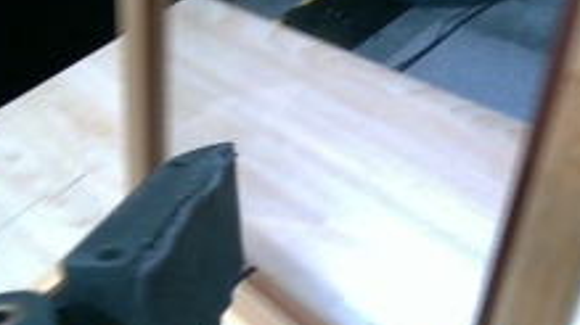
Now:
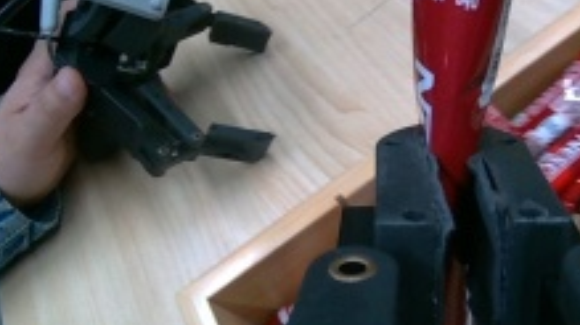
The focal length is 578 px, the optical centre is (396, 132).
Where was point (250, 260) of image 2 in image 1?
out of view
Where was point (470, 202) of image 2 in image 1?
moved
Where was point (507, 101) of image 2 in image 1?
out of view
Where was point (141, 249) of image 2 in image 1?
out of view
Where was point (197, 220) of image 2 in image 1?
out of view
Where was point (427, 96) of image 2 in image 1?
moved
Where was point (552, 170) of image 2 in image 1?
out of view
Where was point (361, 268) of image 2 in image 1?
on the gripper
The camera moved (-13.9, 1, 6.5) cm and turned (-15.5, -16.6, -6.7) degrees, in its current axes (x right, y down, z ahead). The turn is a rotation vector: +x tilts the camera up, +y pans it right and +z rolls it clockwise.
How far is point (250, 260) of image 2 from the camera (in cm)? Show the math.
In image 1: out of view, so can't triangulate
Depth by eye: about 23.7 cm
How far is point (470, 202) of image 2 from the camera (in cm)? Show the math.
In image 1: it moved, so can't triangulate
Depth by eye: about 9.2 cm
